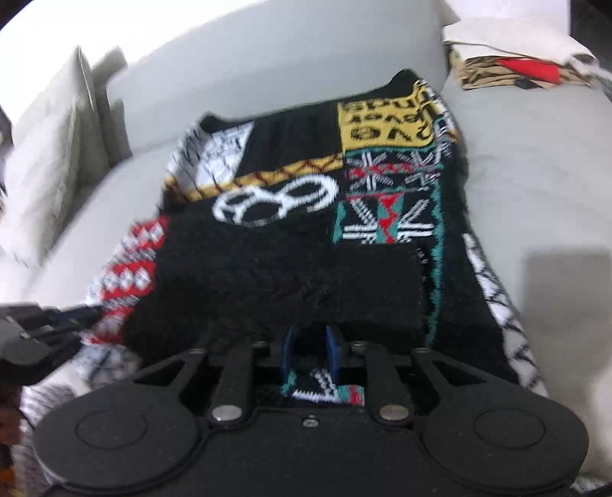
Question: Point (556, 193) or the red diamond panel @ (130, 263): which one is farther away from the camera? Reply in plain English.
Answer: Checking point (556, 193) against the red diamond panel @ (130, 263), the farther from the camera turns out to be the red diamond panel @ (130, 263).

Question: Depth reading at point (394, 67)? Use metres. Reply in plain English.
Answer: Point (394, 67) has a depth from the camera of 0.390 metres.

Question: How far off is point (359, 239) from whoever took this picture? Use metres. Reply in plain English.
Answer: Looking through the camera, point (359, 239) is about 0.225 metres away.

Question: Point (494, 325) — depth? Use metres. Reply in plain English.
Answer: The camera sees point (494, 325) at a depth of 0.154 metres.

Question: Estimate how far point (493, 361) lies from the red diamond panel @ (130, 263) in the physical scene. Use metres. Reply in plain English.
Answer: Between the red diamond panel @ (130, 263) and point (493, 361), the distance is 0.325 metres.

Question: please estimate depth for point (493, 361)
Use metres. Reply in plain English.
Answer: The scene depth at point (493, 361) is 0.140 metres.

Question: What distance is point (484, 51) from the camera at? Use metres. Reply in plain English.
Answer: Point (484, 51) lies at roughly 0.259 metres from the camera.

